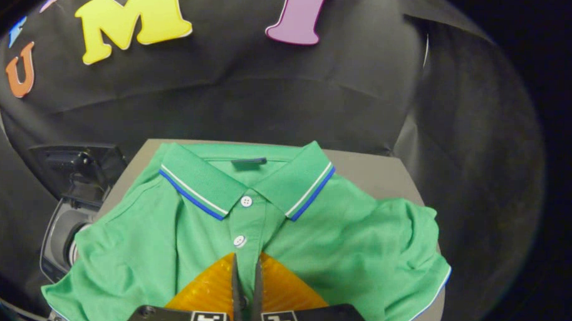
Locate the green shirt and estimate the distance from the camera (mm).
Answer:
(250,231), 136 mm

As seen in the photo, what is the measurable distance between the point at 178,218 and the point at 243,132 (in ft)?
1.72

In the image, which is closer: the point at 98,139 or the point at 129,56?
the point at 129,56

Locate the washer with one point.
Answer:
(71, 225)

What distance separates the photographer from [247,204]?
0.494ft

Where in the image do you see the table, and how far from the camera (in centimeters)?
(375, 169), 25.5 centimeters

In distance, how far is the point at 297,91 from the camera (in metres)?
0.56

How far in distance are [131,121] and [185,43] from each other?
35.0cm

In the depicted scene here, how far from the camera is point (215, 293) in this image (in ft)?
0.25

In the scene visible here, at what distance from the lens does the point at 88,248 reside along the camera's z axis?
0.09m

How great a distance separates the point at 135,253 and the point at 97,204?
0.47m

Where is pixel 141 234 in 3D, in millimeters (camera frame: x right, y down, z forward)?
(-113, 67, 120)

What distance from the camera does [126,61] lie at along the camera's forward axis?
0.37 metres

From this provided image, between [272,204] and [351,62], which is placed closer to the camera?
[272,204]

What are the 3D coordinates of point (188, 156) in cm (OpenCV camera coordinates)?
(-8.9, -0.6, 17.2)

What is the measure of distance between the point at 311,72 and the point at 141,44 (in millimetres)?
488

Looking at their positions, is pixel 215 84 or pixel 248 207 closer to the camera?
pixel 248 207

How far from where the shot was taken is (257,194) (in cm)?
15.7

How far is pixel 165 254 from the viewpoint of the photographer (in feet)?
0.36

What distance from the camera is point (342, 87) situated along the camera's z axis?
0.55m
